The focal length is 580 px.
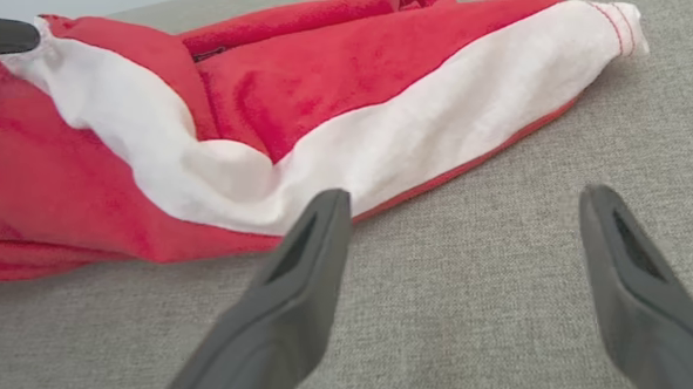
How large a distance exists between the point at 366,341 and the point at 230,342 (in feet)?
0.326

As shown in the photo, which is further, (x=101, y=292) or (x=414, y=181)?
(x=101, y=292)

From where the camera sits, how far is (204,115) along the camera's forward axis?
213 millimetres

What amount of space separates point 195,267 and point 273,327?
14.7cm

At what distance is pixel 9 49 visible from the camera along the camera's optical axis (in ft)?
0.758

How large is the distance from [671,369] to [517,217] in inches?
4.71

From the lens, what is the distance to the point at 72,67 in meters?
0.225

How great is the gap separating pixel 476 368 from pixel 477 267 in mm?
33

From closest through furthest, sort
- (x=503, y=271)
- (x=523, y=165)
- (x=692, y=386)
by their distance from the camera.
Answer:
1. (x=692, y=386)
2. (x=503, y=271)
3. (x=523, y=165)

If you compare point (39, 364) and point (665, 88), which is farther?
point (39, 364)

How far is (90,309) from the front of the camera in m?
0.229

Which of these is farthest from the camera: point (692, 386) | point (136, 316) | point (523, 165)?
point (136, 316)

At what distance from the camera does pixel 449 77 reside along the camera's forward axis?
0.643 feet

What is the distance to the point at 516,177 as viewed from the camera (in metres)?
0.195

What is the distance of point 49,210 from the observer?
0.215 meters

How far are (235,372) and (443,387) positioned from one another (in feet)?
0.309

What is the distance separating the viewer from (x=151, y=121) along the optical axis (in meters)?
0.200

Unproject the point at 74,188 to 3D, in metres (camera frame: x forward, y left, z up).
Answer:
(0.215, 0.088, 0.002)

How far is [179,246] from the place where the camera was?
0.202 meters

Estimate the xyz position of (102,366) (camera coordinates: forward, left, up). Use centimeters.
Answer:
(21.0, 7.8, -5.6)

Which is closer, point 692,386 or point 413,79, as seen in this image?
point 692,386

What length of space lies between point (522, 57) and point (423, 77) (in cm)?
3.6

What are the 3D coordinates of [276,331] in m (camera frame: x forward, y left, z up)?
(0.085, 0.009, -0.019)
